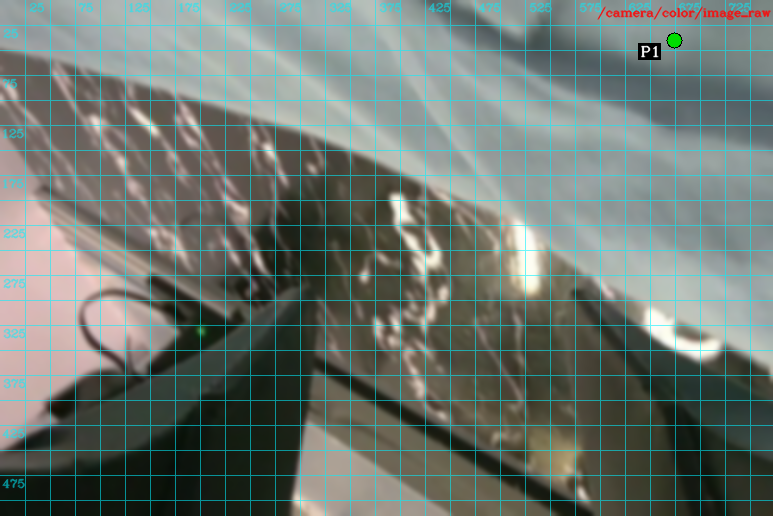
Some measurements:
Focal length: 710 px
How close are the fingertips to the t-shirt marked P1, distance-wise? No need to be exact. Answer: The t-shirt marked P1 is 8 centimetres away.
